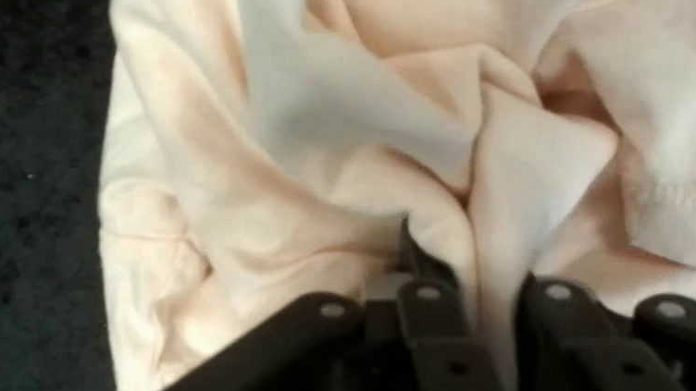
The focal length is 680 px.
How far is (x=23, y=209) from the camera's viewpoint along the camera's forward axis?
204mm

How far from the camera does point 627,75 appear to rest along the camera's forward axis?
0.145 metres

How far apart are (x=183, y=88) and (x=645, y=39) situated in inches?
3.93

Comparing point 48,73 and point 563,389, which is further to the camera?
point 48,73

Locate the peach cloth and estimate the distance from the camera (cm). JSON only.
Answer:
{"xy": [254, 112], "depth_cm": 14.3}

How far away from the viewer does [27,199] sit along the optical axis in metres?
0.203

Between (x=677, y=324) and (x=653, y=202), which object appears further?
(x=653, y=202)

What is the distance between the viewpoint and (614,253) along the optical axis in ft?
0.514

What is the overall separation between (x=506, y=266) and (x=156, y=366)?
0.099 metres

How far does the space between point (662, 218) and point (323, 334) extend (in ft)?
0.266

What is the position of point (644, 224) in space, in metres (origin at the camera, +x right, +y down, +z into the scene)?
(0.065, 0.006, 0.151)

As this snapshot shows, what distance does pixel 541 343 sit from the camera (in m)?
0.126

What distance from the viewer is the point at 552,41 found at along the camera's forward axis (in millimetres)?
150

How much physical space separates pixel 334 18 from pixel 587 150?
2.38 inches

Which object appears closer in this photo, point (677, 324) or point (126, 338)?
point (677, 324)

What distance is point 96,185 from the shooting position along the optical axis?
0.663 feet

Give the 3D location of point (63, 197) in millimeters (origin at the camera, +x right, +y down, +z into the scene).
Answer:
(-86, 1, 203)

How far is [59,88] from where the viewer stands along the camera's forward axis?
0.194 m
